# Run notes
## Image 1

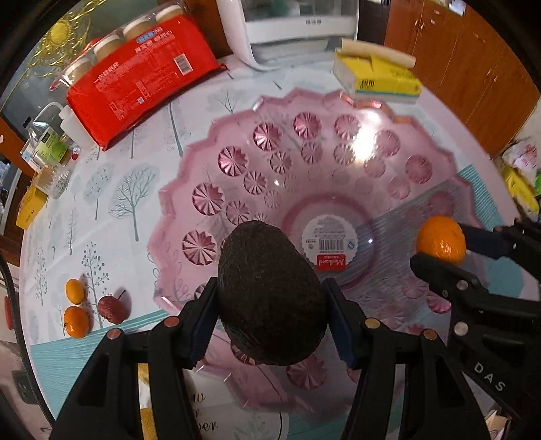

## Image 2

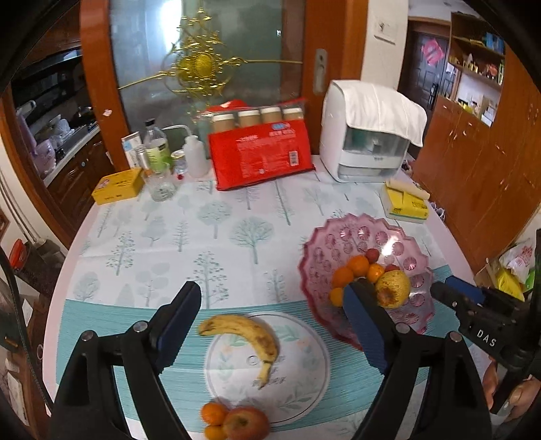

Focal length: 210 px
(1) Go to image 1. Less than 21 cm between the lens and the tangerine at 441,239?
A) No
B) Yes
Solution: B
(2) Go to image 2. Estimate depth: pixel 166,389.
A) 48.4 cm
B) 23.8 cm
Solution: B
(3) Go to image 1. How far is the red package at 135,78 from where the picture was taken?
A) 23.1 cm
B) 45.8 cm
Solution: A
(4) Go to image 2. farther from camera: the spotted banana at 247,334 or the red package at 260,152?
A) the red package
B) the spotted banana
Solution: A
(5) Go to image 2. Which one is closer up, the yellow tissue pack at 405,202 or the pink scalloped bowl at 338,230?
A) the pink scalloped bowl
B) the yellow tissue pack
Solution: A
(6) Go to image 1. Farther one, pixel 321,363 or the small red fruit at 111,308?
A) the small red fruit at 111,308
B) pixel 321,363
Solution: A
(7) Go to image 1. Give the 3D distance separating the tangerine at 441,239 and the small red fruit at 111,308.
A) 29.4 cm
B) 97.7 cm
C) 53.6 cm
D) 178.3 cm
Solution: A
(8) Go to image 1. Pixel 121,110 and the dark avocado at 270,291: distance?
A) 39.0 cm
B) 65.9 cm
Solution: A
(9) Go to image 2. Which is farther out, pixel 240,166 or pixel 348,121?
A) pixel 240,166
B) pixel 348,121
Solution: A
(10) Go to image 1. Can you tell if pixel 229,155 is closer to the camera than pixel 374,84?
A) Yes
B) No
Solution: A
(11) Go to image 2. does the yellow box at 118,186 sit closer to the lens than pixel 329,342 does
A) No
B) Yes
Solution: A
